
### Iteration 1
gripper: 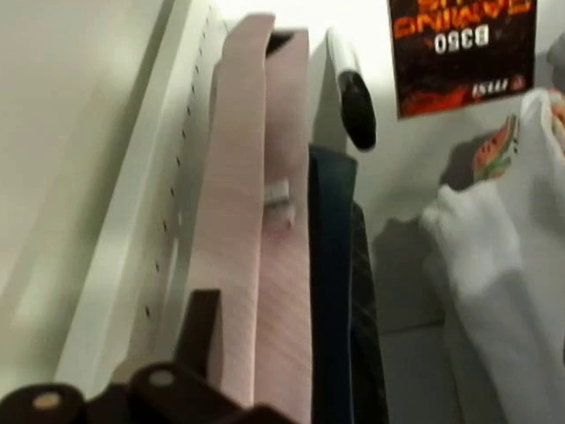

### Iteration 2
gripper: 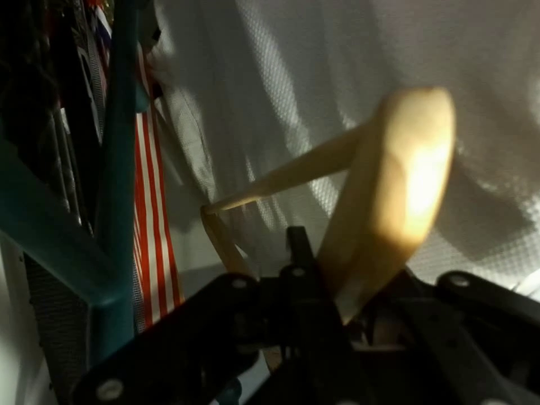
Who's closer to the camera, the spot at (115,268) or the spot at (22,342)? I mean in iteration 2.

the spot at (115,268)

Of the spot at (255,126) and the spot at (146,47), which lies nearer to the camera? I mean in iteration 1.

the spot at (255,126)


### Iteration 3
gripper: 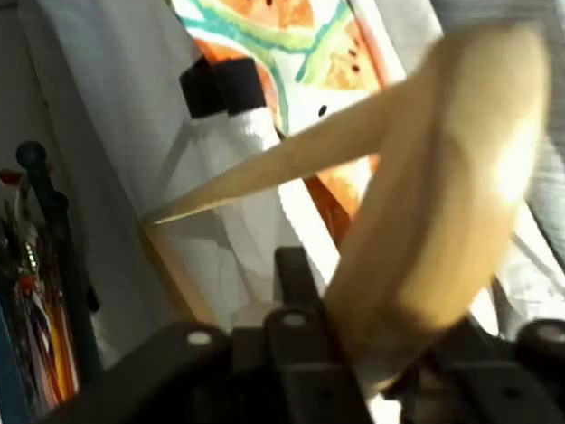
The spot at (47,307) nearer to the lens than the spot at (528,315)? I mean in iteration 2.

no

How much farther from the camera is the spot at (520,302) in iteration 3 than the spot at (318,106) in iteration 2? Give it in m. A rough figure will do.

0.14 metres

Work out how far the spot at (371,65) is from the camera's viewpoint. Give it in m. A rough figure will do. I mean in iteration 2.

0.19 metres

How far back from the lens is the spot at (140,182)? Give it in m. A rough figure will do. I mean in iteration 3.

0.53 metres

